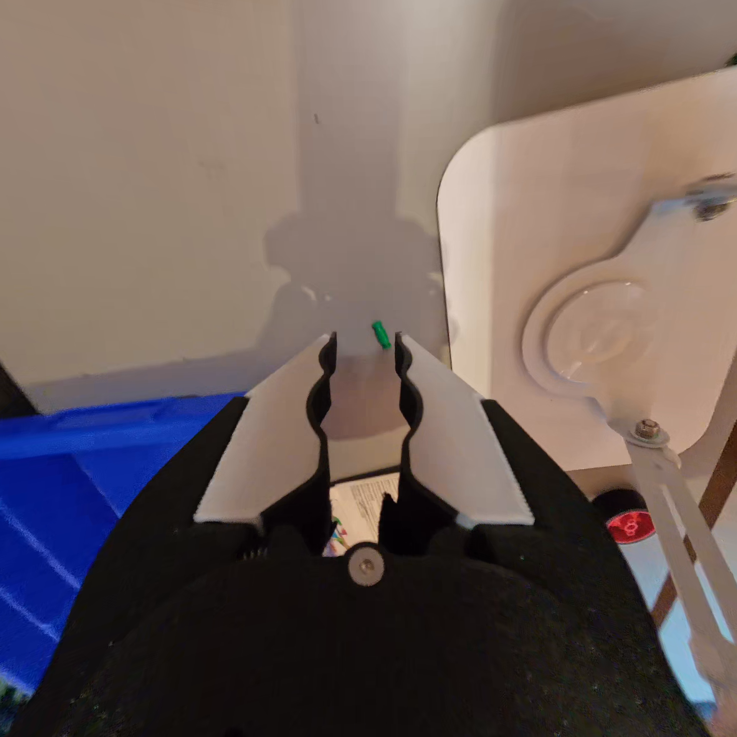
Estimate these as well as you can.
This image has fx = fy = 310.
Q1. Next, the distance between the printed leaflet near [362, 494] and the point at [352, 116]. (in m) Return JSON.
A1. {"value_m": 0.246}

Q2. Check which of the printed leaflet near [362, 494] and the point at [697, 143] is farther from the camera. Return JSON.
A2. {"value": "printed leaflet near [362, 494]"}

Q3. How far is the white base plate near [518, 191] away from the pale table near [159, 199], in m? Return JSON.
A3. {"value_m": 0.189}

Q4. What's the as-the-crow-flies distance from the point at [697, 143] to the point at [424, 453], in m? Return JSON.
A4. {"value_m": 0.201}

